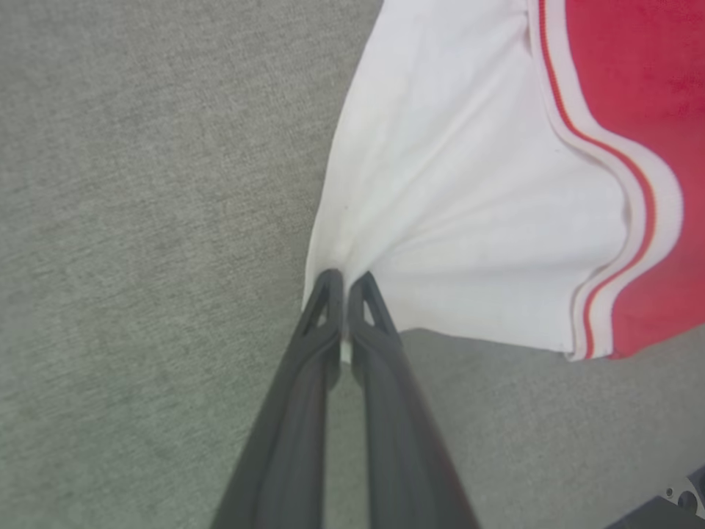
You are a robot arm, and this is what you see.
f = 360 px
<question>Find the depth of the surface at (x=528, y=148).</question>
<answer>0.133 m</answer>
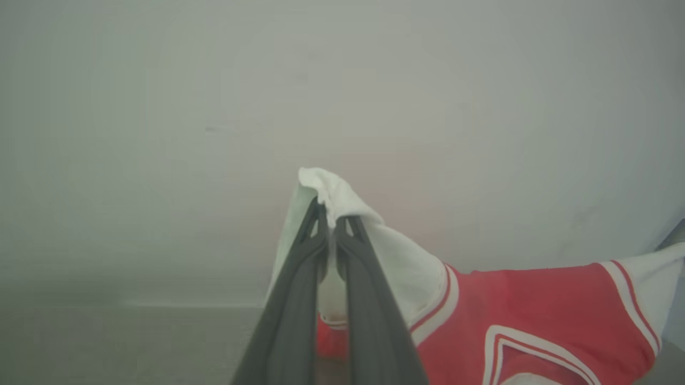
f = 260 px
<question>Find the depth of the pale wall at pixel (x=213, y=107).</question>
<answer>0.342 m</answer>
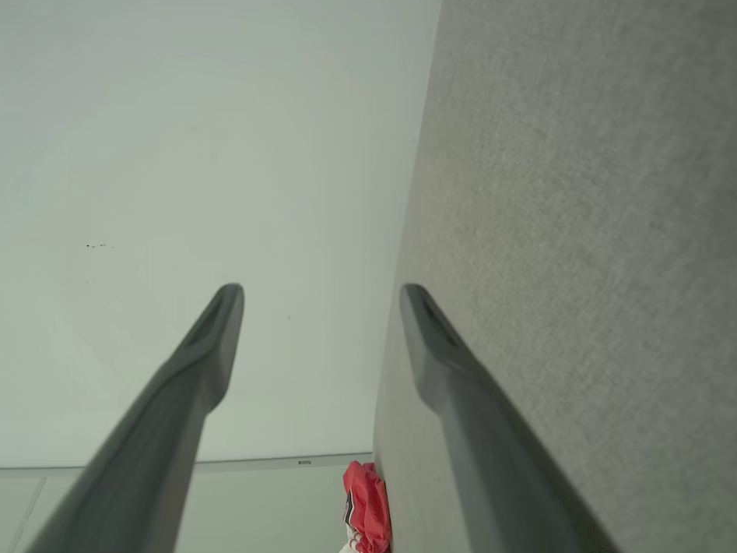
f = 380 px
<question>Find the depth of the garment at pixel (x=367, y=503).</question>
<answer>0.560 m</answer>
